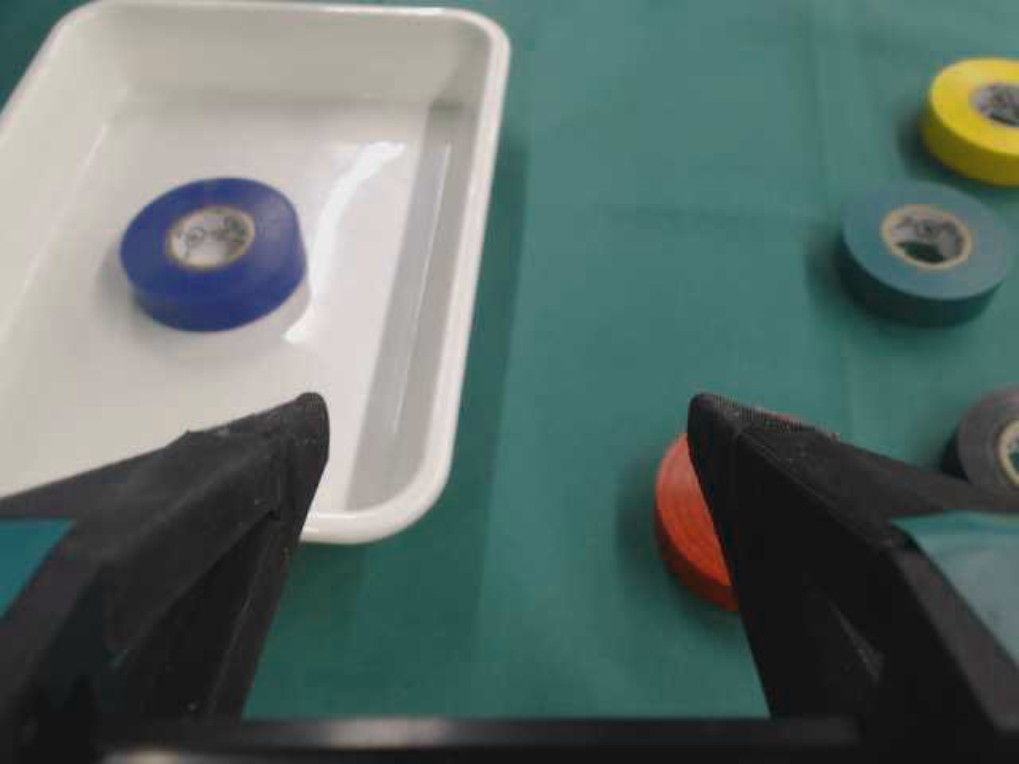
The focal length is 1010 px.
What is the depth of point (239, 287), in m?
0.412
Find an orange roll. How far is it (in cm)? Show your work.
Pixel: (688, 527)
Edges: (663, 459), (707, 600)
Apparent size = √((707 - 663)² + (600 - 459)²) = 148 px
Physical size ≈ 5.1 cm
Distance = focal length × physical size / apparent size = 1010 × 5.1 / 148 = 34.8 cm
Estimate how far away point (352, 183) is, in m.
0.480
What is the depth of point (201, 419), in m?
0.397
